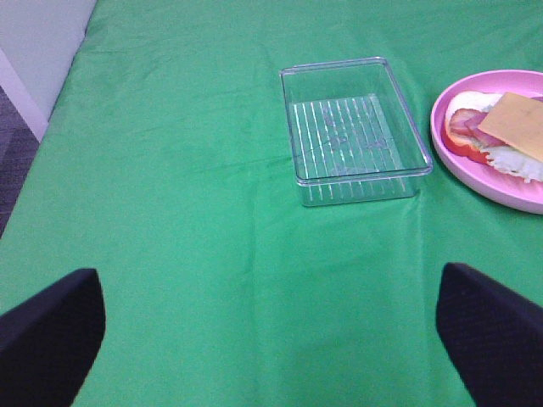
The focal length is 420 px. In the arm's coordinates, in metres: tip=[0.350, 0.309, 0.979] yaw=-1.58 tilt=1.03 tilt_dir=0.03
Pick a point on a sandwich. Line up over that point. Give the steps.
Sandwich: pixel (493, 129)
Spot straight below the gripper: below the picture
Error right in the picture ≈ 0.224 m
Error up in the picture ≈ 0.266 m
Picture right, in the arm's axes = (cos(yaw), sin(yaw)) = (cos(-1.58), sin(-1.58)) = (-0.009, -1.000)
Picture up, in the arm's axes = (-sin(yaw), cos(yaw)) = (1.000, -0.009)
Move = error right × picture right + error up × picture up = 0.224 × (-0.009, -1.000) + 0.266 × (1.000, -0.009) = (0.264, -0.226) m
New position = tip + move = (0.350, 0.309) + (0.264, -0.226) = (0.614, 0.083) m
Distance to move = √(0.264² + (-0.226)²) = 0.348 m
Lined up before the move (within 0.02 m)? 0.348 ≥ 0.02, so no
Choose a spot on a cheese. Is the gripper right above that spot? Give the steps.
Cheese: pixel (513, 120)
Spot straight below the gripper: below the picture
Error right in the picture ≈ 0.245 m
Error up in the picture ≈ 0.274 m
Picture right, in the arm's axes = (cos(yaw), sin(yaw)) = (cos(-1.58), sin(-1.58)) = (-0.009, -1.000)
Picture up, in the arm's axes = (-sin(yaw), cos(yaw)) = (1.000, -0.009)
Move = error right × picture right + error up × picture up = 0.245 × (-0.009, -1.000) + 0.274 × (1.000, -0.009) = (0.272, -0.247) m
New position = tip + move = (0.350, 0.309) + (0.272, -0.247) = (0.622, 0.062) m
Distance to move = √(0.272² + (-0.247)²) = 0.367 m
Lined up (within 0.02 m)? 0.367 ≥ 0.02, so no
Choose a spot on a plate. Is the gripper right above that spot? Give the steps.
Plate: pixel (506, 190)
Spot straight below the gripper: below the picture
Error right in the picture ≈ 0.229 m
Error up in the picture ≈ 0.210 m
Picture right, in the arm's axes = (cos(yaw), sin(yaw)) = (cos(-1.58), sin(-1.58)) = (-0.009, -1.000)
Picture up, in the arm's axes = (-sin(yaw), cos(yaw)) = (1.000, -0.009)
Move = error right × picture right + error up × picture up = 0.229 × (-0.009, -1.000) + 0.210 × (1.000, -0.009) = (0.208, -0.231) m
New position = tip + move = (0.350, 0.309) + (0.208, -0.231) = (0.558, 0.078) m
Distance to move = √(0.208² + (-0.231)²) = 0.311 m
Lined up (within 0.02 m)? 0.311 ≥ 0.02, so no
